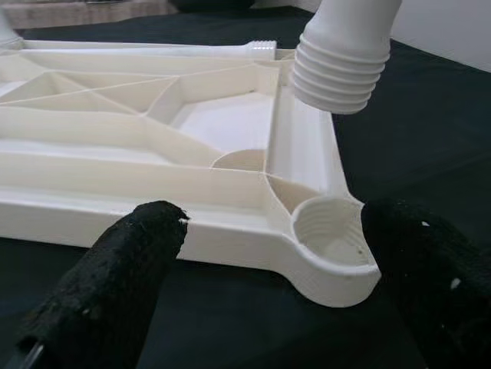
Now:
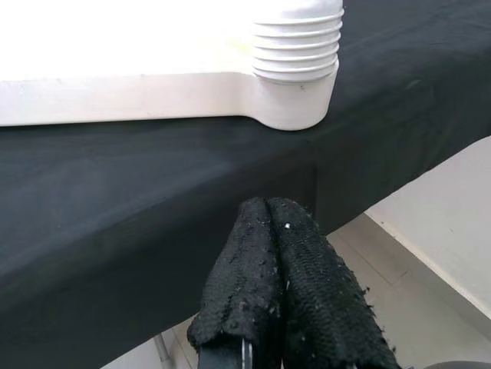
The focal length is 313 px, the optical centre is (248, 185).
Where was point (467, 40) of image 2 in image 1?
out of view
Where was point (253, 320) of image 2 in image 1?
on the gripper
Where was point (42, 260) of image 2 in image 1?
out of view
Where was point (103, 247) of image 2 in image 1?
out of view
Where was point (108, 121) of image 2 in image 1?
hidden
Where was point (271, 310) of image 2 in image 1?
on the gripper
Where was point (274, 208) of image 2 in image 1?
on the gripper
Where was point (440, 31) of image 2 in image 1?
out of view
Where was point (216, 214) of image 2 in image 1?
out of view
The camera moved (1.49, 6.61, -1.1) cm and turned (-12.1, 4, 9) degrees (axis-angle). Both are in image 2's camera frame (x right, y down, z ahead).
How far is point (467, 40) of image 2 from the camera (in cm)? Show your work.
In image 1: out of view, so can't triangulate
Estimated depth ≈ 28.6 cm
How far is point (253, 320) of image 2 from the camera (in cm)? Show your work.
In image 1: it moves with the camera, so can't triangulate
Estimated depth ≈ 5.5 cm
